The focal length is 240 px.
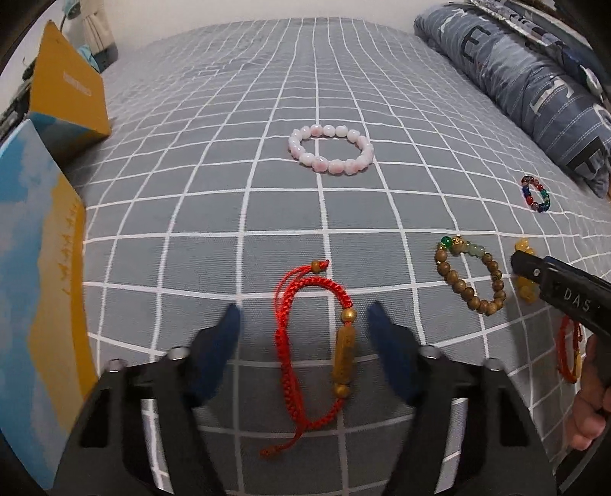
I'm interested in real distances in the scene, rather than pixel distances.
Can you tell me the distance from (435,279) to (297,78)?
1.197 ft

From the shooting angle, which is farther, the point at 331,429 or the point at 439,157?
the point at 439,157

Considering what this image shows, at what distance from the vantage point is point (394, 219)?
0.486ft

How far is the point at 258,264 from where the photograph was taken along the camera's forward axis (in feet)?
0.421

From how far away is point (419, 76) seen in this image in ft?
1.288

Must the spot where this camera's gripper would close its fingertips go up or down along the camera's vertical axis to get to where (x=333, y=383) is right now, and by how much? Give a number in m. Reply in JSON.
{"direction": "down", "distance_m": 0.029}

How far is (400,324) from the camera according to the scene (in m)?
0.114

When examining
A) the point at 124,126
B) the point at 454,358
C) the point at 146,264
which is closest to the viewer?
the point at 454,358

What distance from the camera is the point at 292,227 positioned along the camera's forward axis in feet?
0.464

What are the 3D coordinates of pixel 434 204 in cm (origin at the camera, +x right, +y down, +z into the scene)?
(10.0, -3.5, 15.8)

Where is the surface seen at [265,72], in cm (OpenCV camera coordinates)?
(-6.9, -32.1, 32.9)

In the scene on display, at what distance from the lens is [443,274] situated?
0.127 metres

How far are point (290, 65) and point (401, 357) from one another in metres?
0.504

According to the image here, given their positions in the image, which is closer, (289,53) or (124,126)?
(124,126)

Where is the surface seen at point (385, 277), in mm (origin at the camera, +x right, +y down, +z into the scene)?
(46, 15, 127)

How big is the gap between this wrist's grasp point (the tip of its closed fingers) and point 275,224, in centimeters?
5.5

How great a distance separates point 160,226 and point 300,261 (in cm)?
9.9

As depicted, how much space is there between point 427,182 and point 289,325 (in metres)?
0.157

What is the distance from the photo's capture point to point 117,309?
0.110 m

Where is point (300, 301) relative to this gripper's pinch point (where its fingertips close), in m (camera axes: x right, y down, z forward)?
(-0.002, -0.008, -0.011)

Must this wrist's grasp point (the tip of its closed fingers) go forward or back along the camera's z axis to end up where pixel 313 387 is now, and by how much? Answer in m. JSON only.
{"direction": "back", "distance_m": 0.032}

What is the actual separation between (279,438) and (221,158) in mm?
200

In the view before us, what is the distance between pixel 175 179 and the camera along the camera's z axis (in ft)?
0.544

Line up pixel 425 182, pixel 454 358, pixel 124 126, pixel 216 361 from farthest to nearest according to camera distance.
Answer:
1. pixel 124 126
2. pixel 425 182
3. pixel 454 358
4. pixel 216 361

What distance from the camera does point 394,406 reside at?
0.303ft

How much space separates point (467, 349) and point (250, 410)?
0.125 metres
